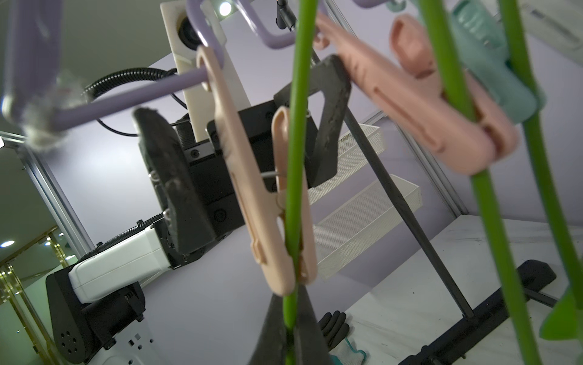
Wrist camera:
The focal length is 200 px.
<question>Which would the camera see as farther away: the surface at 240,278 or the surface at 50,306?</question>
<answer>The surface at 240,278</answer>
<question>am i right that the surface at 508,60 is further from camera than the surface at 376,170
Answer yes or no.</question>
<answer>No</answer>
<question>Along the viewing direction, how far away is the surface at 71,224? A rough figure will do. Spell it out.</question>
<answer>Five hundred eighty-eight millimetres</answer>
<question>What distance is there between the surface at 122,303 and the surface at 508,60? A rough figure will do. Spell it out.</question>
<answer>Four hundred sixty-eight millimetres</answer>
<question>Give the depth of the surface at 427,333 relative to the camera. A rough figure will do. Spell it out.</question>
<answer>Three hundred ninety-two millimetres</answer>
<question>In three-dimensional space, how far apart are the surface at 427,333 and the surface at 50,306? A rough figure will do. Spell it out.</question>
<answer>Six hundred eighteen millimetres</answer>
